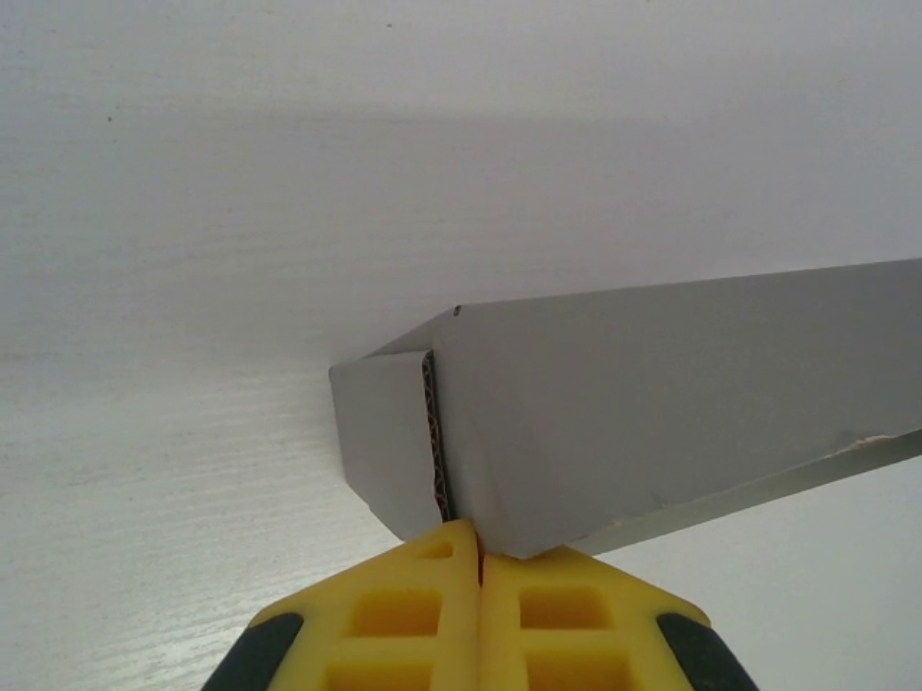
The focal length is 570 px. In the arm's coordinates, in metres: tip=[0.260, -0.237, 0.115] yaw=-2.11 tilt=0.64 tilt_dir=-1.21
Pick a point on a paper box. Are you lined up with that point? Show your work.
Paper box: pixel (677, 389)
Where the gripper would land if it went straight down: (396, 503)
Error right in the image ≈ 0.034 m
Error up in the image ≈ 0.027 m
Image right, in the arm's axes = (cos(yaw), sin(yaw)) = (cos(-2.11), sin(-2.11)) = (-0.513, -0.858)
Image up, in the arm's axes = (-sin(yaw), cos(yaw)) = (0.858, -0.513)
Move = error right × image right + error up × image up = 0.034 × (-0.513, -0.858) + 0.027 × (0.858, -0.513) = (0.006, -0.043) m
Goal = tip + move = (0.260, -0.237) + (0.006, -0.043) = (0.266, -0.280) m
Distance to move = √(0.006² + (-0.043)²) = 0.043 m
Lined up (within 0.02 m)? 0.043 ≥ 0.02, so no
